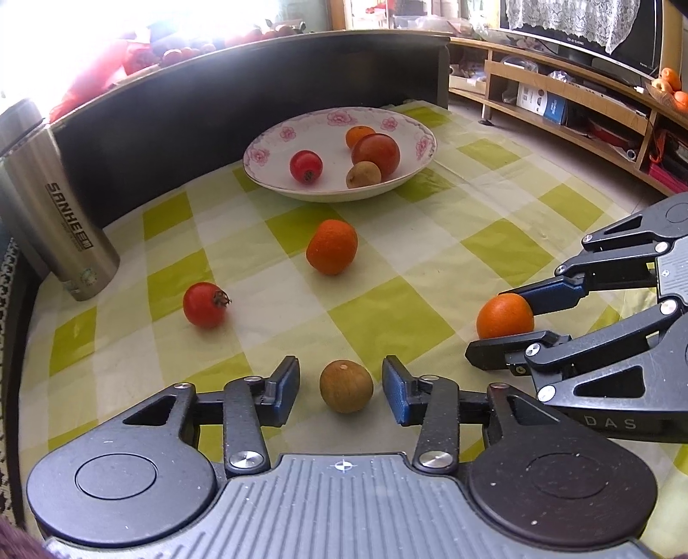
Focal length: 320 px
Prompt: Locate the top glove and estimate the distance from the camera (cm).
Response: not found

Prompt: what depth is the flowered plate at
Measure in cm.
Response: 29.3

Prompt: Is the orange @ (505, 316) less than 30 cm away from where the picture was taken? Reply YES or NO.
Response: YES

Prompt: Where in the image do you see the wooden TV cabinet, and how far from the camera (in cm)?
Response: (580, 99), 71.1 cm

